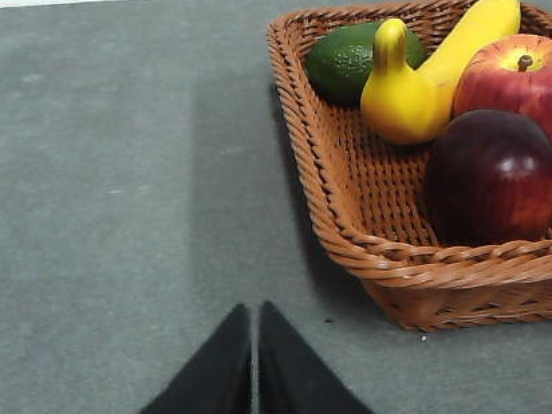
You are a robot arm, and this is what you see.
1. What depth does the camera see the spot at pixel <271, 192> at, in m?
0.364 meters
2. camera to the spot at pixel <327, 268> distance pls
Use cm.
30.9 centimeters
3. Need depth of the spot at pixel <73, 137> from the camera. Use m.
0.425 meters
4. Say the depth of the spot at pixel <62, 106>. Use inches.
18.2 inches
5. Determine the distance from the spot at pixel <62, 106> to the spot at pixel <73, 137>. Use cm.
5.2 centimeters
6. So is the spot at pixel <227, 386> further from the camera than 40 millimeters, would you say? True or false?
True
